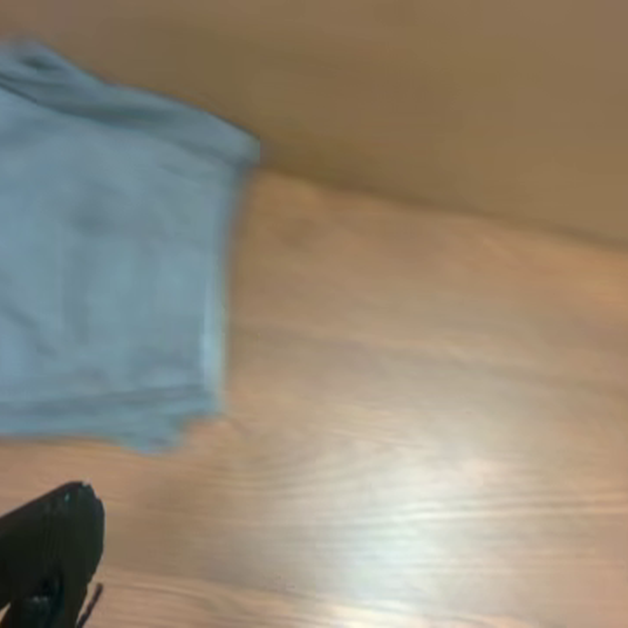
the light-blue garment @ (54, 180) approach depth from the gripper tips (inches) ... 14.5
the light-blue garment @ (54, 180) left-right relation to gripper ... left
